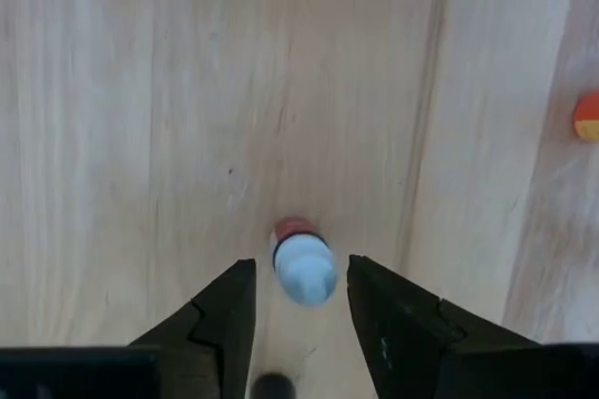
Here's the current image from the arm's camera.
Compute the depth of the small bottle near [303, 256] in camera coordinates.
(A) 103 mm (B) 67 mm
Answer: (A) 103 mm
Give the up/down error between the gripper's forward axis and the small bottle near [303, 256], measured in the wrist camera view.
Answer: 6 mm up.
